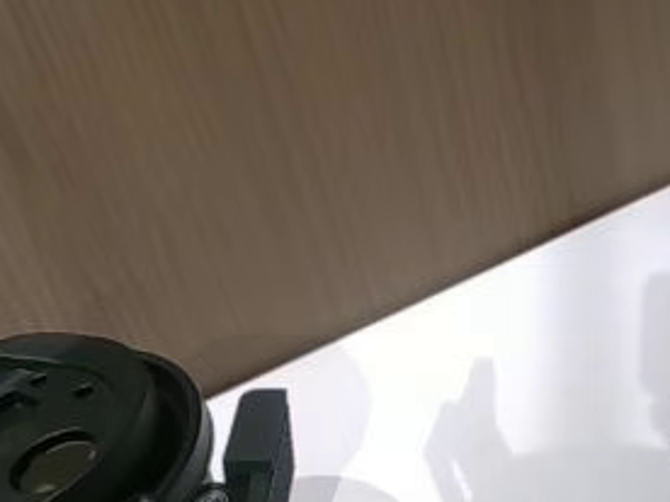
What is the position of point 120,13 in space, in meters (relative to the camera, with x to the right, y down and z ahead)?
(-0.073, -0.082, 0.338)

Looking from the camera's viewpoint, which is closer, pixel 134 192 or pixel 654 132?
pixel 134 192

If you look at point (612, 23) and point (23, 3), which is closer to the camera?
point (23, 3)

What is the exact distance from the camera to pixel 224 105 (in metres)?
0.365

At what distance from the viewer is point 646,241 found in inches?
16.30

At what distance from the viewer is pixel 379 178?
39.9 centimetres

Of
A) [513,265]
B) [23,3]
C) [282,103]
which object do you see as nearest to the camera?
[23,3]

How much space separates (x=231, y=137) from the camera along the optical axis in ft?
1.214

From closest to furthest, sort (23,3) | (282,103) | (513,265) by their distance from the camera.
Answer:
(23,3)
(282,103)
(513,265)

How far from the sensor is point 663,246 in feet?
1.335

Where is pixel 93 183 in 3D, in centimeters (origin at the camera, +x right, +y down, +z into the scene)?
(-8.7, -2.5, 36.0)

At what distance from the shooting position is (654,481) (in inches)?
11.81

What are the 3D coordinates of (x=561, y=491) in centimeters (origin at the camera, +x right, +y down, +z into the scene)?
(7.5, 7.9, 30.8)

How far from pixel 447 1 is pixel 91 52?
0.137 meters

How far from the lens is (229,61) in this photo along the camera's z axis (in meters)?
0.358

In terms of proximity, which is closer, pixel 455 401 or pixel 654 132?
pixel 455 401

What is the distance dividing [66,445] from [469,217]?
23.5cm

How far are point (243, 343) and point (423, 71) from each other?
0.135 meters

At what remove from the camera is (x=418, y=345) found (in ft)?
1.301

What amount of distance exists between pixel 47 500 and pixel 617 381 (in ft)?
0.694

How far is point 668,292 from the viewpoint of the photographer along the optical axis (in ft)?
1.245

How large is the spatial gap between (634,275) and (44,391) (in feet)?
0.818
